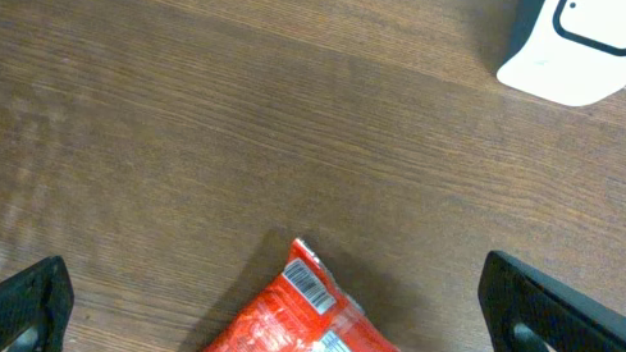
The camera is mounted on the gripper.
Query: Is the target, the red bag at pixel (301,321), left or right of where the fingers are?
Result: To line up with the red bag at pixel (301,321), the gripper must shift right.
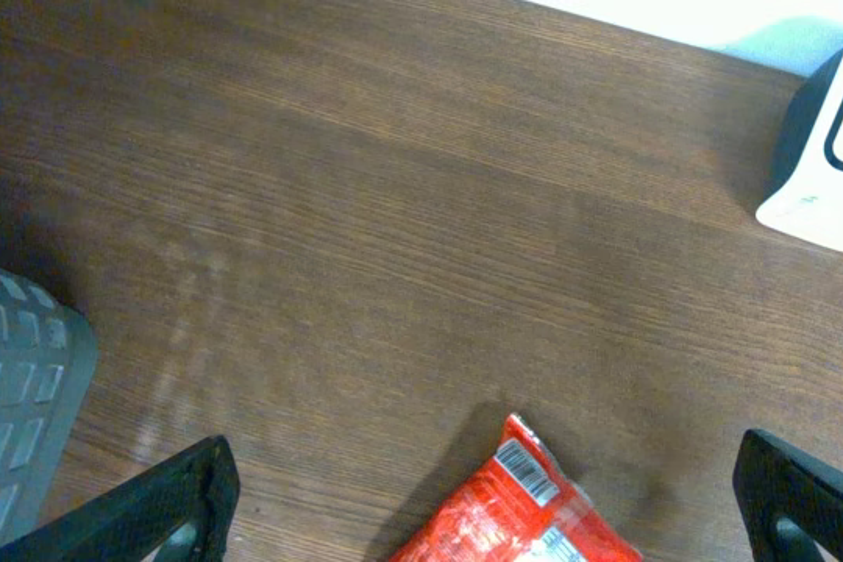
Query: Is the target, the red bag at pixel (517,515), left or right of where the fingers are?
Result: To line up with the red bag at pixel (517,515), the gripper must shift right.
